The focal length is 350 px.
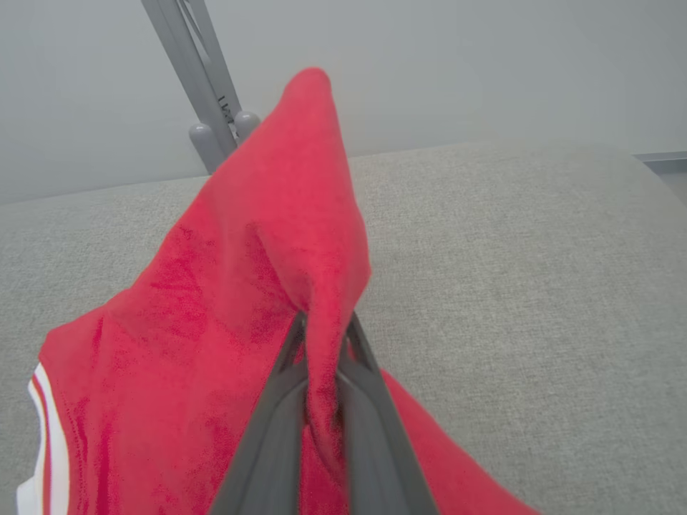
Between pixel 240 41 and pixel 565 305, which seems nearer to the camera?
pixel 565 305

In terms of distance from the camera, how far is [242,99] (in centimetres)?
54.5

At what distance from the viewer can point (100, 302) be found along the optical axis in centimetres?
23.6

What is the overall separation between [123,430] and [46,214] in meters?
0.246

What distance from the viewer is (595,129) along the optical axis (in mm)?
639

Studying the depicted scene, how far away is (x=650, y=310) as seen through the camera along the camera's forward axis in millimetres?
228

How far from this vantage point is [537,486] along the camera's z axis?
0.588 ft

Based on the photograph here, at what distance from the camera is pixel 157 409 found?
6.75 inches

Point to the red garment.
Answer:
(219, 322)

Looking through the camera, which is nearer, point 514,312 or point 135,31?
point 514,312

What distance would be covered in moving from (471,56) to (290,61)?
25.8cm

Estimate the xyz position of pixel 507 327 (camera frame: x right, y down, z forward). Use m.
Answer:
(0.100, 0.044, 0.225)

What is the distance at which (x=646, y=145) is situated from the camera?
66.2 cm

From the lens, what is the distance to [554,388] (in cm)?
20.4

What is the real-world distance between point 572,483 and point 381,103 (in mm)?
537

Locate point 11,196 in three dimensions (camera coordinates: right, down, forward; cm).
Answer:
(-62.6, -11.6, 60.8)

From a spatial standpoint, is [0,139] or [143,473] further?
[0,139]

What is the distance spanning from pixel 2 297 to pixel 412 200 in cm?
32.6
